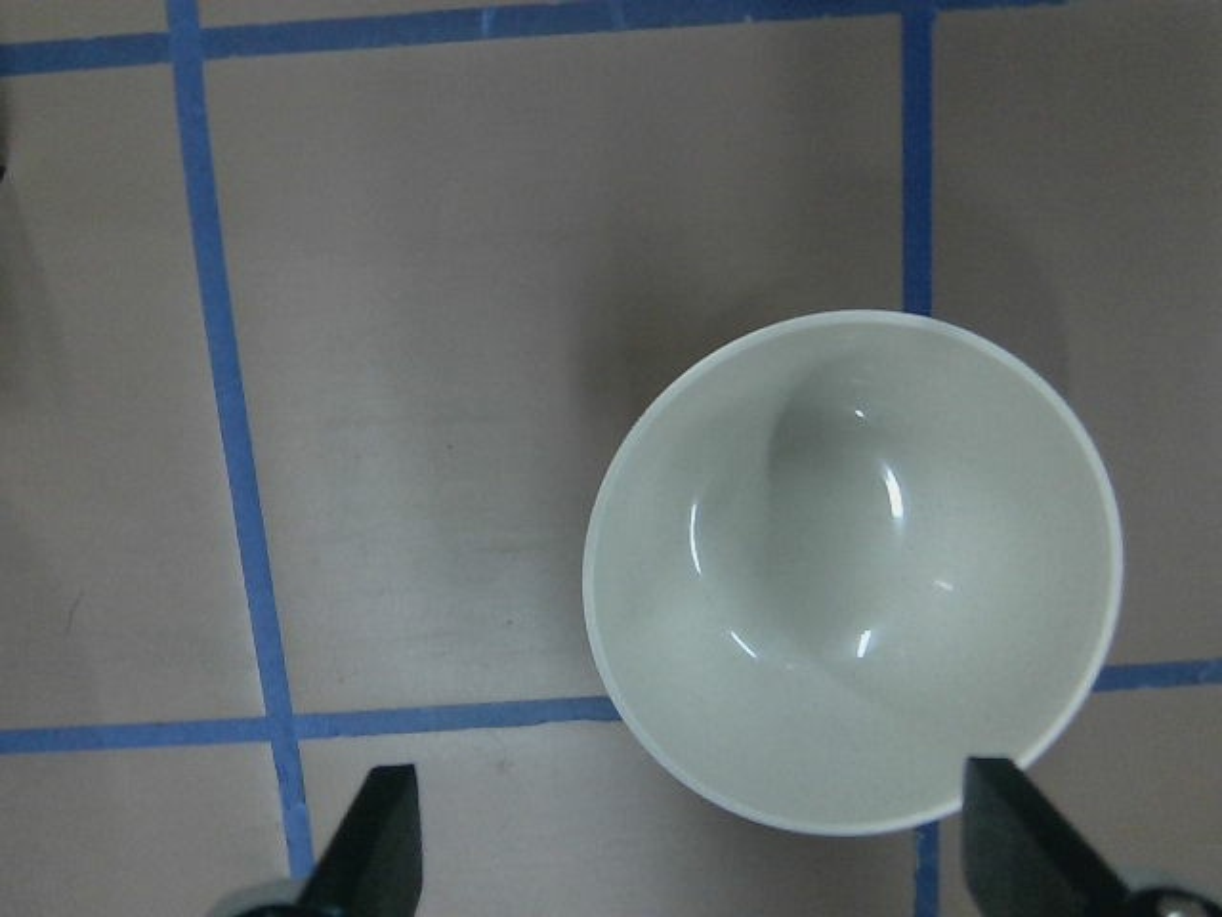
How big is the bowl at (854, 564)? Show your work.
True size ≈ 15.3 cm
Edge pixels: (583, 573), (1121, 573)
Apparent size = 1121 - 583 = 538 px
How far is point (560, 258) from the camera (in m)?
0.297
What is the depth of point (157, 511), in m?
0.314
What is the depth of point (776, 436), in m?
0.310
